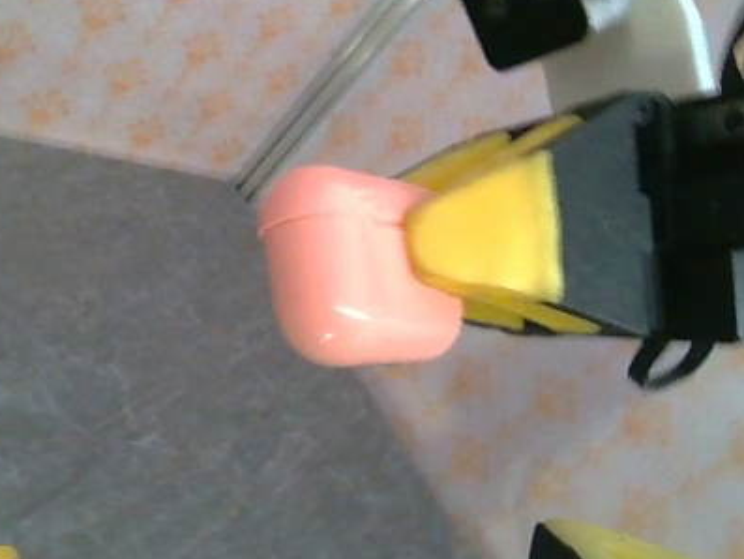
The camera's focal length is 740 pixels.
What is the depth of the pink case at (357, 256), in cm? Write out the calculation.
Real span ≈ 4.3 cm
Opposite edges: (339, 169), (380, 363)
Span in the image = √((380 − 339)² + (363 − 169)²) = 198 px
Distance from the camera = focal length × real span ÷ span in the image = 740 × 4.3 ÷ 198 = 16.1 cm
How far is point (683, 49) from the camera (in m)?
0.205
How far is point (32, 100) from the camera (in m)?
0.771
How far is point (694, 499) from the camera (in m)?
0.709
